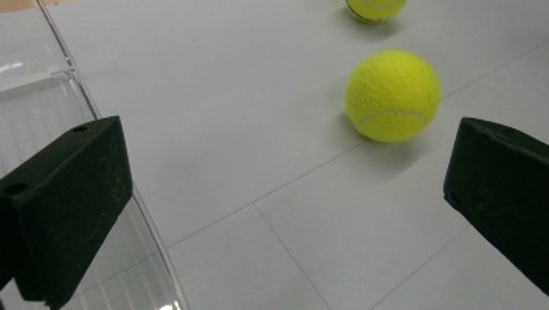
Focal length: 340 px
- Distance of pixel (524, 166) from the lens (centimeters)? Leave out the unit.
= 6.9
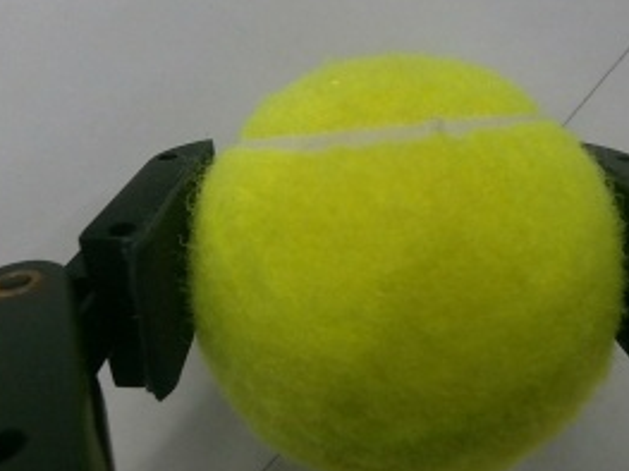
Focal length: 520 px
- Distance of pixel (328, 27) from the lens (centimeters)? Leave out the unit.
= 13.0
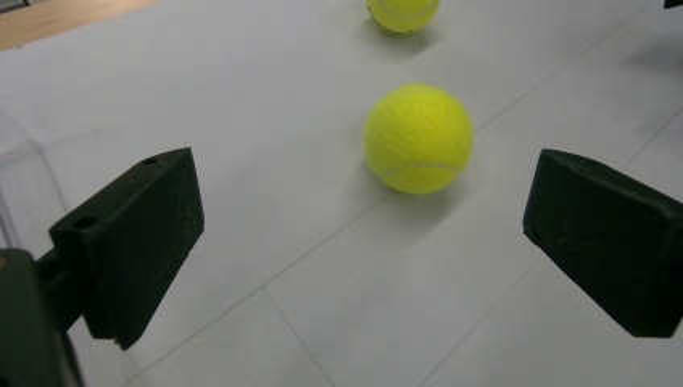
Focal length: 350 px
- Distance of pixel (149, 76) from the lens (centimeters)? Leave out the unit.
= 28.2
